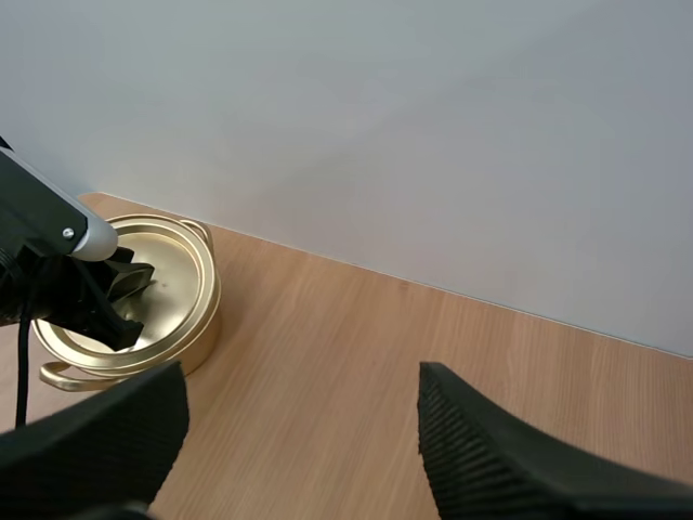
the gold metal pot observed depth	0.42 m
